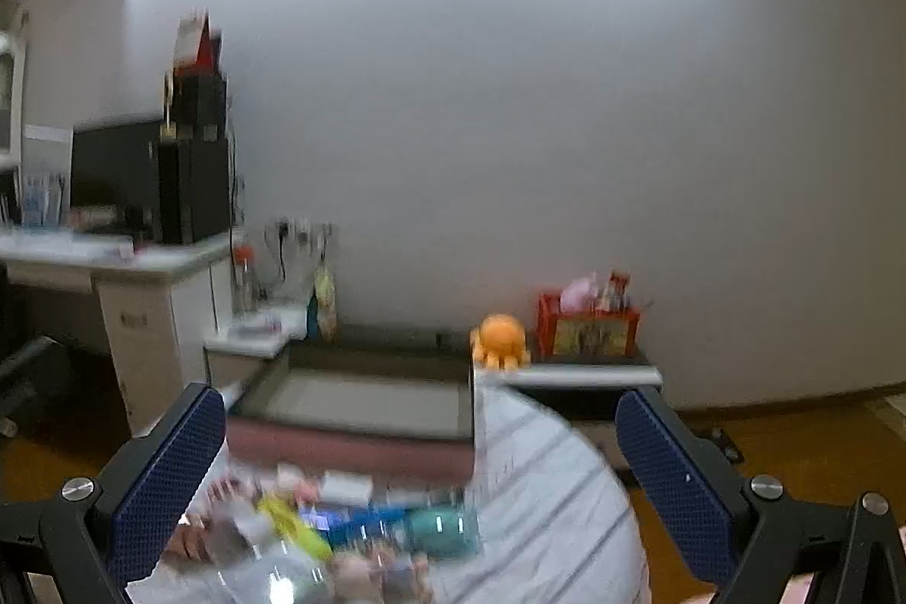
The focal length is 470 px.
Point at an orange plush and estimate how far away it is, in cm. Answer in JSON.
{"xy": [500, 338], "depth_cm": 138.4}
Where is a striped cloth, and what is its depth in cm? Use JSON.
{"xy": [547, 542], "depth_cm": 36.1}
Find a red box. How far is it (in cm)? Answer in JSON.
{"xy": [587, 326], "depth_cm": 143.2}
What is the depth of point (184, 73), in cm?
133.3
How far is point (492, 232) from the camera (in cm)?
161.7
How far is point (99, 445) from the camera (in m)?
1.380
